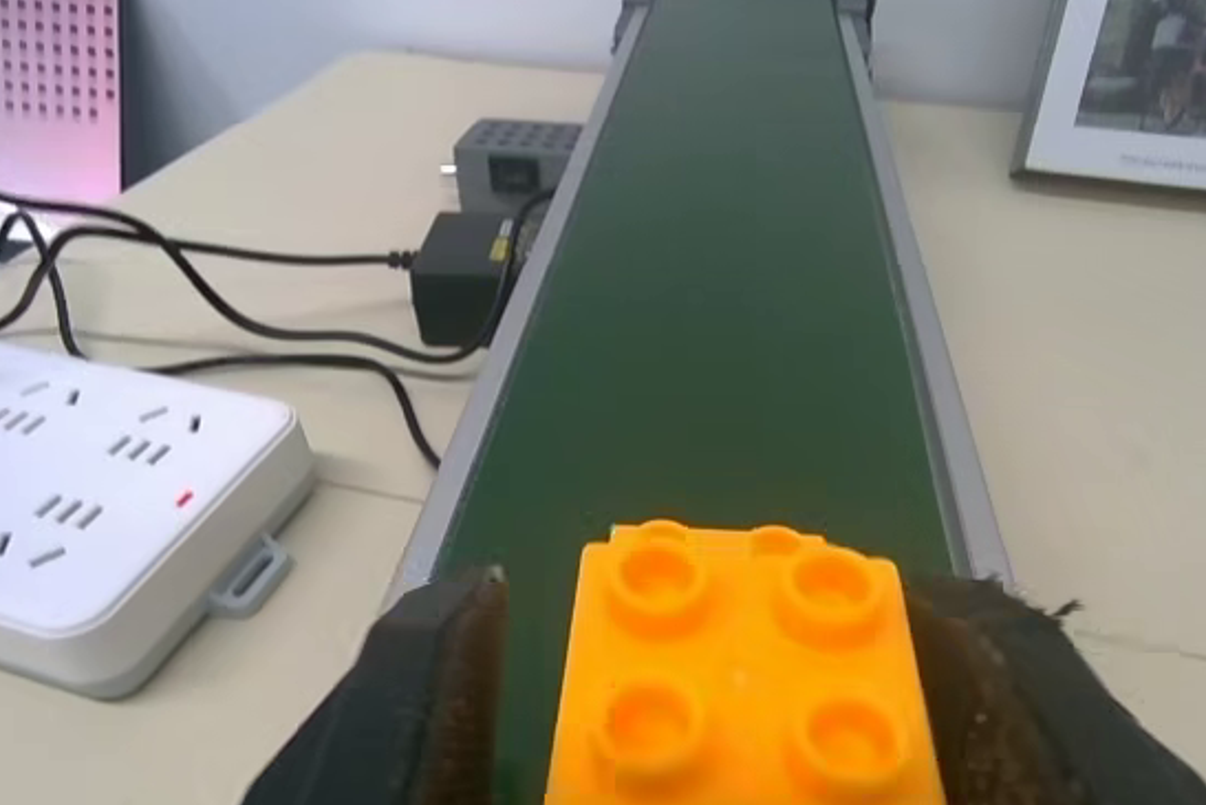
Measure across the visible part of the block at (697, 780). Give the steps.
Real size ≈ 3.4 cm
Opposite edges: (547, 780), (940, 780)
Size in pixels = 940 − 547 = 393 px
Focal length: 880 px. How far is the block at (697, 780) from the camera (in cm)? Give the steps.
Distance = focal length × real size ÷ size in pixels = 880 × 3.4 ÷ 393 = 7.6 cm
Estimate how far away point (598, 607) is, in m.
0.087
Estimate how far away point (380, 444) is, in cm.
27.6
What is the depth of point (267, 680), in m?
0.208
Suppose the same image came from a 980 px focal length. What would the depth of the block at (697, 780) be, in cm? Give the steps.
Distance = focal length × real size ÷ size in pixels = 980 × 3.4 ÷ 393 = 8.5 cm
